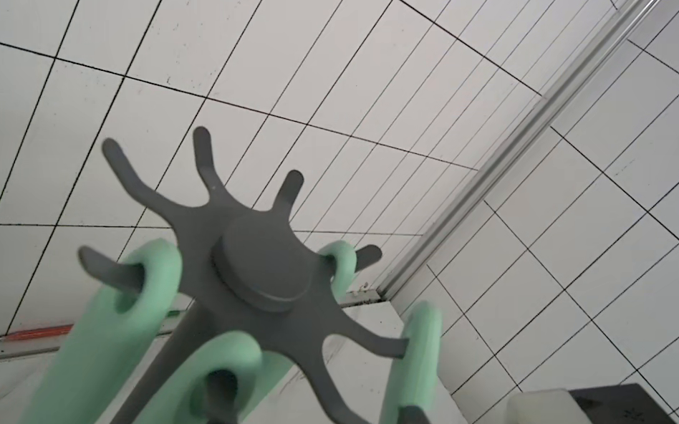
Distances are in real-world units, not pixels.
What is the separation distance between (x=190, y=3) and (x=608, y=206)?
0.67 m

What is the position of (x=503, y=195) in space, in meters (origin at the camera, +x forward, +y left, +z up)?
(0.852, -0.280, 0.031)

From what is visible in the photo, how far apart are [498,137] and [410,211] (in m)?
0.18

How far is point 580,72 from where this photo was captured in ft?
2.50

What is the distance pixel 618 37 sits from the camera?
2.398ft

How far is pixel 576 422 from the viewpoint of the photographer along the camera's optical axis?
0.16m

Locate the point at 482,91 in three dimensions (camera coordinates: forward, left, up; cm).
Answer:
(68.0, -20.1, 16.2)

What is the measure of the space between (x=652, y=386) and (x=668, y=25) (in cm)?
47.8

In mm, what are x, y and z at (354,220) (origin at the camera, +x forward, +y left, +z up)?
(735, -23, -8)

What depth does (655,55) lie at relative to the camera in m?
0.71

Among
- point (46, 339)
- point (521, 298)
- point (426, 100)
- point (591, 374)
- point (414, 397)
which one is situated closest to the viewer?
point (414, 397)

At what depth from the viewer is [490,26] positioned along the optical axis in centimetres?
58.4

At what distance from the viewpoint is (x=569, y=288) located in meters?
0.79

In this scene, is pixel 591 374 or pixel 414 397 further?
pixel 591 374

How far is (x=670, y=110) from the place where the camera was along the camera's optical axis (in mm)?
704

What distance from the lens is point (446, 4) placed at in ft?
1.69

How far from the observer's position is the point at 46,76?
0.35 metres

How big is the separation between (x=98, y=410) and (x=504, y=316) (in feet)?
2.70

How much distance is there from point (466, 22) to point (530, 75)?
21.7cm

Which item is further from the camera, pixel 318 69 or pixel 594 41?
pixel 594 41

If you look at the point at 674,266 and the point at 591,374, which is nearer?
the point at 674,266

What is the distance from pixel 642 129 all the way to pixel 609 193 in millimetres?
97

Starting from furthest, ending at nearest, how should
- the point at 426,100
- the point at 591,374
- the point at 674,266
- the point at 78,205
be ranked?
the point at 591,374 → the point at 674,266 → the point at 426,100 → the point at 78,205
